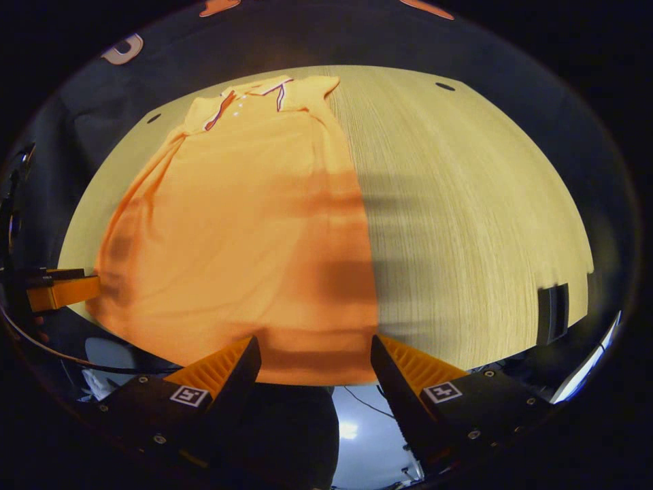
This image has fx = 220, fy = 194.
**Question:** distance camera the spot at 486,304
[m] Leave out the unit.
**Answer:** 0.150

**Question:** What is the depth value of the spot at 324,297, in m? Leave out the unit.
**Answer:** 0.162

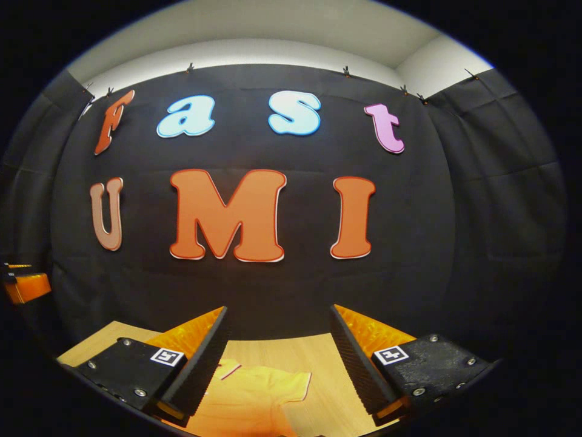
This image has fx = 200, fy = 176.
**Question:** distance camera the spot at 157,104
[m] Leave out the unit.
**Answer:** 0.465

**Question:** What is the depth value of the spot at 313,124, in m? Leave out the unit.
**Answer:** 0.590

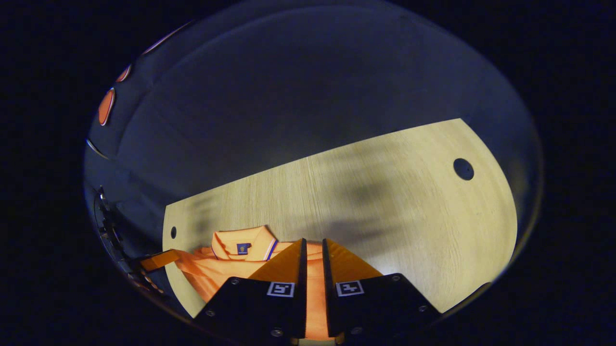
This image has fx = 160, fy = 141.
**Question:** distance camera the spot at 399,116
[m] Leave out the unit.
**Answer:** 0.241

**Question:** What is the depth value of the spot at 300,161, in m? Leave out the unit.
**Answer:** 0.334

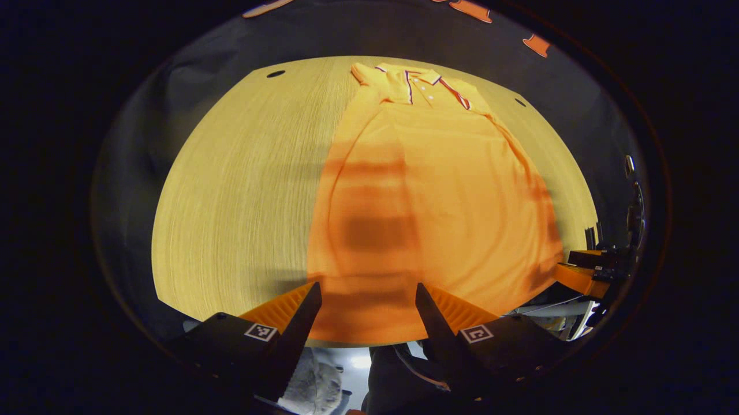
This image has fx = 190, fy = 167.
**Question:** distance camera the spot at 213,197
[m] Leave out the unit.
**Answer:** 0.192

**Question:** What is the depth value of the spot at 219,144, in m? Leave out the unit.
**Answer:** 0.226

